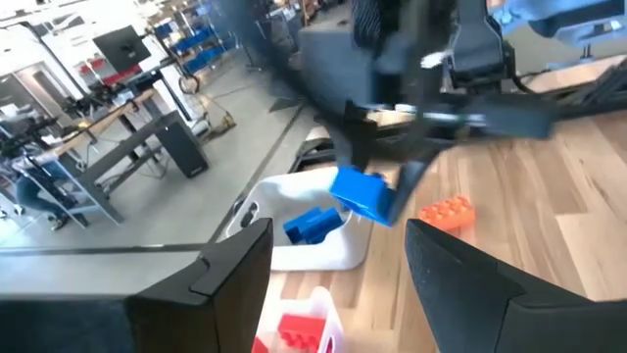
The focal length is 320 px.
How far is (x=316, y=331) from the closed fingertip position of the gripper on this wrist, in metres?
0.266

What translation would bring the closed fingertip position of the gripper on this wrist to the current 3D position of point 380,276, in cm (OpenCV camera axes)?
(7.0, 10.0, 28.2)

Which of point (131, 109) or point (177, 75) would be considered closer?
point (131, 109)

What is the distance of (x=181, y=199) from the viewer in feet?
9.231

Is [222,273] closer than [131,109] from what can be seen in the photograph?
Yes

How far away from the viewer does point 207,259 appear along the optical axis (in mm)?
74

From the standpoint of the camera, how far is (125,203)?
3.236 meters

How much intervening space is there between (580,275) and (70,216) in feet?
13.838

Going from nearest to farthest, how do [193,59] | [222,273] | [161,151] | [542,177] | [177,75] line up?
1. [222,273]
2. [542,177]
3. [161,151]
4. [177,75]
5. [193,59]

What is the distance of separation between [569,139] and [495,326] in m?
0.508

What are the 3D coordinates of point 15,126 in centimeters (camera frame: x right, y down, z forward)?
(-292.1, -50.8, 305.5)

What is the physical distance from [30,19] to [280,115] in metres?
2.900

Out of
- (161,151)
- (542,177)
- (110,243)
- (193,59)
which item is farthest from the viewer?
(193,59)

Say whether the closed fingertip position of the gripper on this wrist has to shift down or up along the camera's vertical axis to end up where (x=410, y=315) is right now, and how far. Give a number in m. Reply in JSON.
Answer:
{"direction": "down", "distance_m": 0.126}

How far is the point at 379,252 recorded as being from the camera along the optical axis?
0.421m

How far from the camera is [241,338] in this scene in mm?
72

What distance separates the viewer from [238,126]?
3764 millimetres

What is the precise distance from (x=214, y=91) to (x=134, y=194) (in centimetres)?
248.8

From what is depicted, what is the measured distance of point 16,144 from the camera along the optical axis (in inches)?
116.13

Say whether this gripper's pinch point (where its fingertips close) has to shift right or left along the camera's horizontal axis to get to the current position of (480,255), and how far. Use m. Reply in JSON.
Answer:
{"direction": "right", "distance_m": 0.031}

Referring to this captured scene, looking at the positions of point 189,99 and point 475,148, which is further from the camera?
point 189,99

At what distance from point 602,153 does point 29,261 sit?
13.614 ft

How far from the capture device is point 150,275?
208.4 cm

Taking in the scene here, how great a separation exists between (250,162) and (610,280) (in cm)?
272.5

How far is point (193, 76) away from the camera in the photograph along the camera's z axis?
4.541 m

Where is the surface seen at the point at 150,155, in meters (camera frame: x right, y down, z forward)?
(-1.835, -0.264, 3.506)

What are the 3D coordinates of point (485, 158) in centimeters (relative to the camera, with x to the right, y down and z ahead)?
(26.0, -3.2, 48.4)
